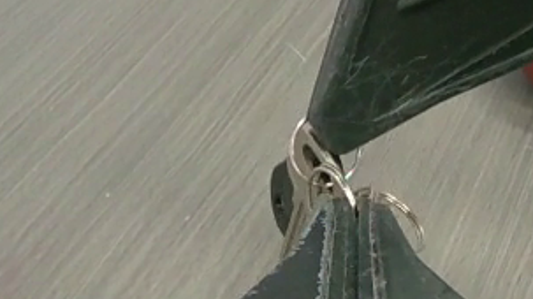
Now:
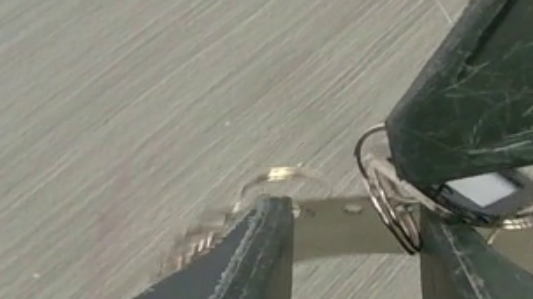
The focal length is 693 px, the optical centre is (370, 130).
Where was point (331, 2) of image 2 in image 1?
[188, 63]
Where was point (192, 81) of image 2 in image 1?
[64, 163]
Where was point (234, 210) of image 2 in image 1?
[134, 273]
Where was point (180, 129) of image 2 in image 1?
[60, 210]
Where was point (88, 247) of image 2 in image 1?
out of view
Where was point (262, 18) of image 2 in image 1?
[124, 90]
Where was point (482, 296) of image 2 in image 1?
on the gripper
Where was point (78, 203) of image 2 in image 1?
out of view
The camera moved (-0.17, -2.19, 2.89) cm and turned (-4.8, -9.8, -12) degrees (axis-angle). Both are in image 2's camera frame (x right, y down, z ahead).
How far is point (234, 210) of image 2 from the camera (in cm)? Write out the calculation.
In image 1: (134, 273)
Lens distortion: small
Without the rotation = (134, 273) rotated by (4.8, 9.8, 12) degrees = (244, 172)
Shift in y = 172 - 210 = -38 px
Pixels from centre = 172 - 130 = 42 px
Depth = (focal length * move down - pixels from centre * move ahead) / shift = (693 * (-2.19) - 42 * 2.89) / (-38) = (-1517.67 - 121.38) / (-38) = -1639.05 / (-38) = 43.1 cm
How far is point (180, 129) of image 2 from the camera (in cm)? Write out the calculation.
In image 1: (60, 210)
Lens distortion: small
Without the rotation = (60, 210) rotated by (4.8, 9.8, 12) degrees = (190, 99)
Shift in y = 99 - 129 = -30 px
Pixels from centre = 99 - 130 = -31 px
Depth = (focal length * move down - pixels from centre * move ahead) / shift = (693 * (-2.19) - (-31) * 2.89) / (-30) = (-1517.67 - (-89.59)) / (-30) = -1428.08 / (-30) = 47.6 cm
